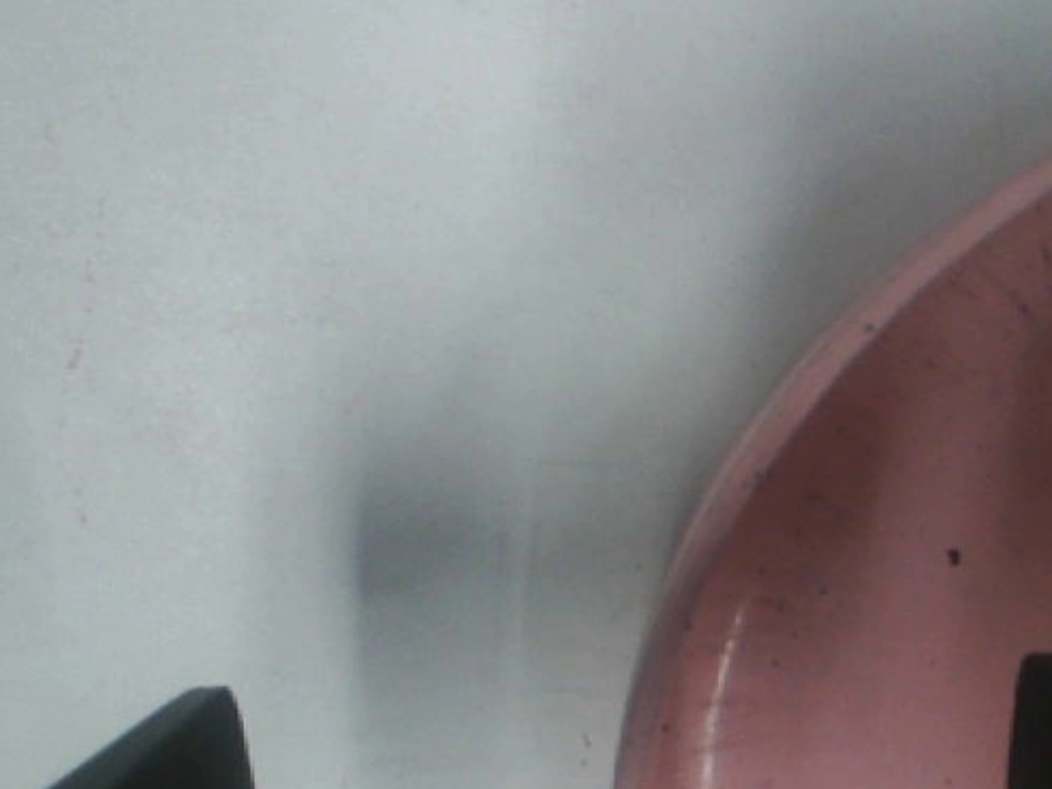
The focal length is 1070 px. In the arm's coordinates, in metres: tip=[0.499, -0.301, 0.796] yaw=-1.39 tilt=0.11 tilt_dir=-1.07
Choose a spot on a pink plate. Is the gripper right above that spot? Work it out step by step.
Pink plate: pixel (997, 471)
Where the gripper would land: (577, 593)
Offset right in the image ≈ 0.060 m
Offset up in the image ≈ 0.019 m
Image right, in the arm's axes = (cos(yaw), sin(yaw)) = (cos(-1.39), sin(-1.39)) = (0.180, -0.984)
Image up, in the arm's axes = (-sin(yaw), cos(yaw)) = (0.984, 0.180)
Move = offset right × image right + offset up × image up = 0.060 × (0.180, -0.984) + 0.019 × (0.984, 0.180) = (0.029, -0.056) m
Target = tip + move = (0.499, -0.301) + (0.029, -0.056) = (0.528, -0.357) m
Length of the move = √(0.029² + (-0.056)²) = 0.063 m
Lined up (within 0.02 m)? 0.063 ≥ 0.02, so no
